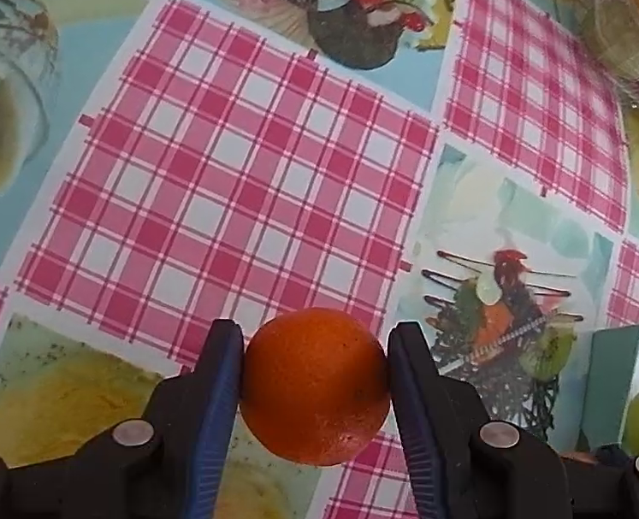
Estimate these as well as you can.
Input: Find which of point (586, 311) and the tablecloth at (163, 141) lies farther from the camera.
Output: Point (586, 311) sits farther back.
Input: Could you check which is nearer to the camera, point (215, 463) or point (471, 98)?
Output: Point (215, 463).
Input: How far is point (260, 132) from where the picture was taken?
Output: I'd estimate 188 mm.
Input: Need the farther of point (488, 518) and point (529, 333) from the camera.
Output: Farther: point (529, 333)
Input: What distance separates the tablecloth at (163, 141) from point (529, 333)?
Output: 172 mm
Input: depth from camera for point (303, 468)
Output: About 173 mm from the camera.
